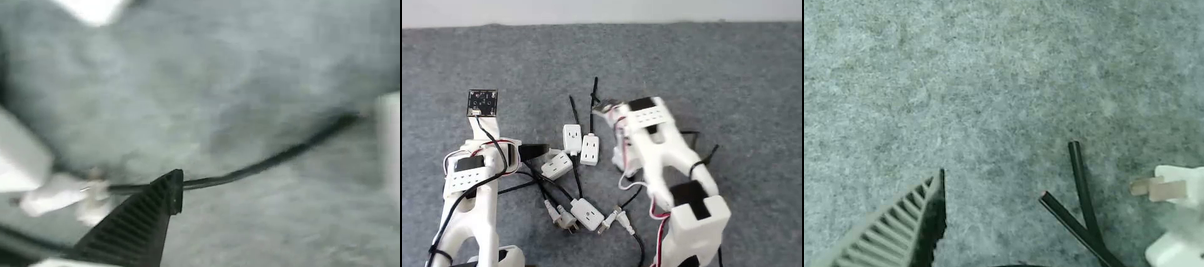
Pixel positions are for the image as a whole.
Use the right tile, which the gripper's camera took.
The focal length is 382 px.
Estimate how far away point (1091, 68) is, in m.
0.17
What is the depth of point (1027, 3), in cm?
17.2
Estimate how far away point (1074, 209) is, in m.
0.16
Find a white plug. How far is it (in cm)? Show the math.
Pixel: (1201, 180)
Edge pixels: (1190, 168), (1191, 208)
Size in the image = √((1191 - 1190)² + (208 - 168)²) = 40 px
True size ≈ 1.4 cm
Depth = focal length × true size / size in the image = 382 × 1.4 / 40 = 13.4 cm
